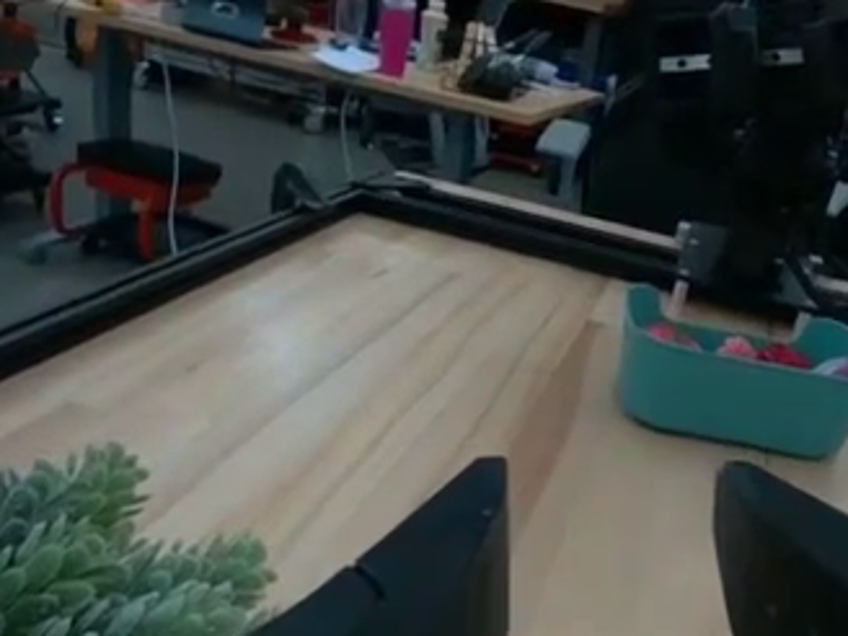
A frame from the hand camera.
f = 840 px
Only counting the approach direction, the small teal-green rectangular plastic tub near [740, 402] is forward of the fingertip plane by 14 in.
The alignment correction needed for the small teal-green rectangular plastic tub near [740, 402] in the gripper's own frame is 4 in right and 5 in down.
